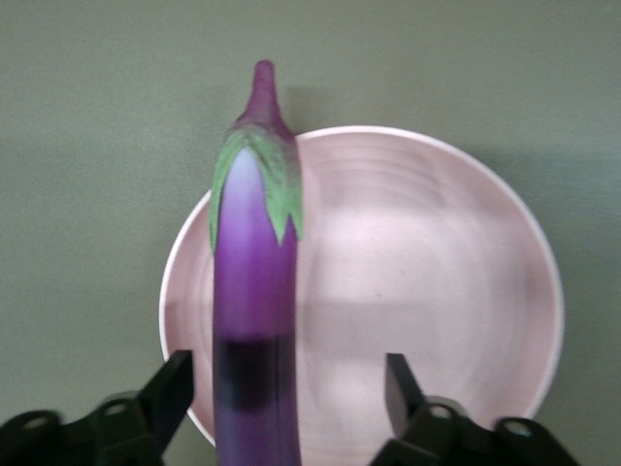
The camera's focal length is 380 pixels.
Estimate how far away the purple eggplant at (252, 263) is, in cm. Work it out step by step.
Physical size ≈ 3.0 cm
Edge pixels: (214, 263), (295, 263)
Apparent size = 295 − 214 = 81 px
Distance = focal length × physical size / apparent size = 380 × 3.0 / 81 = 14.1 cm
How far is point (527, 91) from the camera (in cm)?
19.1
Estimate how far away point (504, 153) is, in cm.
19.7
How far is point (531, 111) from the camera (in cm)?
19.3
